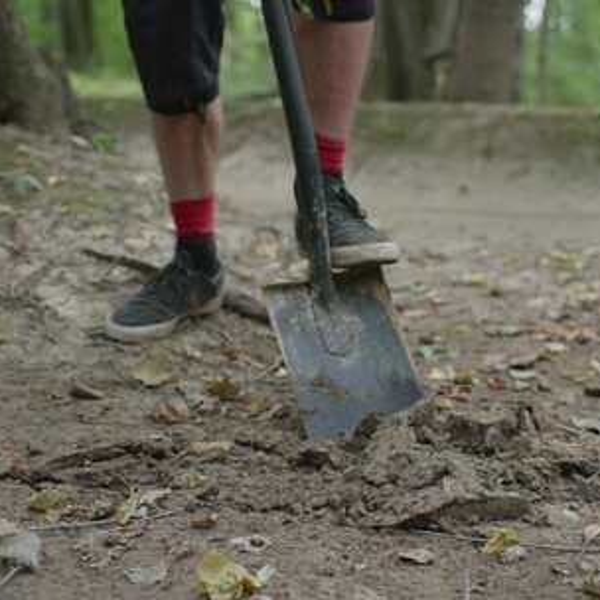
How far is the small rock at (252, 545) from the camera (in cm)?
172.2
